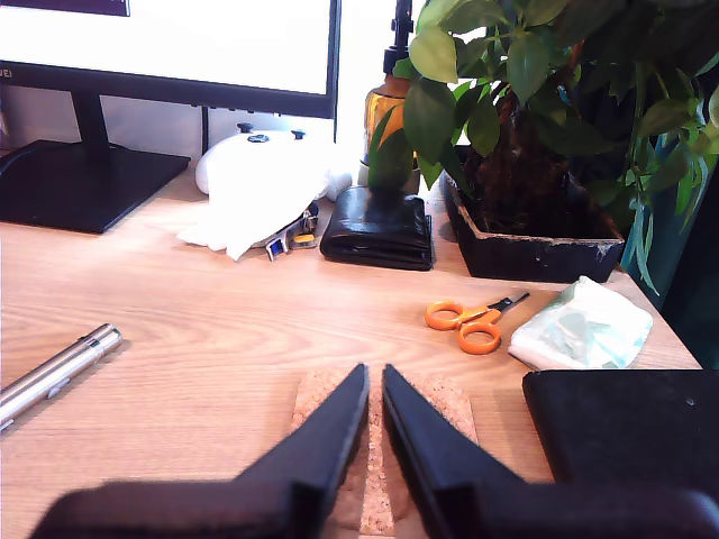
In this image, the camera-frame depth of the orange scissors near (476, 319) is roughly 14.3 inches.
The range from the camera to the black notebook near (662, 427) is 10.1 inches.
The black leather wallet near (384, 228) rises 1.0 inches from the table.
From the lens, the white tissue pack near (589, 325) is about 13.0 inches away.
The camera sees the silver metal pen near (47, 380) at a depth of 10.9 inches.
